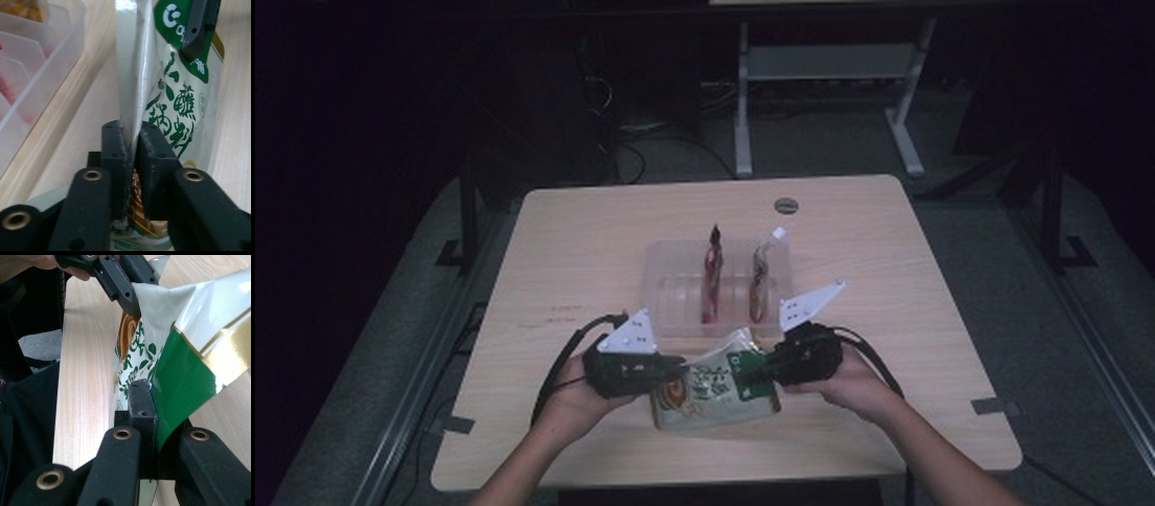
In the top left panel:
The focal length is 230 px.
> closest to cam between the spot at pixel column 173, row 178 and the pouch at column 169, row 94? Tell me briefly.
the spot at pixel column 173, row 178
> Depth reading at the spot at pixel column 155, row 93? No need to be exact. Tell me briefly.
That's 4 inches.
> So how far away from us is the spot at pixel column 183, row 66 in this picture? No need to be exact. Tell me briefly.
5 inches, roughly.
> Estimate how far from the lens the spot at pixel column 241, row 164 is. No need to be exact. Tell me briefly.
8 inches from the camera.
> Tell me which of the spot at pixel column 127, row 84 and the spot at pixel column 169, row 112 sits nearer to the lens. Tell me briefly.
It looks like the spot at pixel column 127, row 84 is nearer.
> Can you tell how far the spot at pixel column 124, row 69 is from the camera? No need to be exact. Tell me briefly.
4 inches or so.
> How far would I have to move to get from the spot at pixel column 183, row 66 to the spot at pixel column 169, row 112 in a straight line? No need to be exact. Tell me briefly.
1 inch
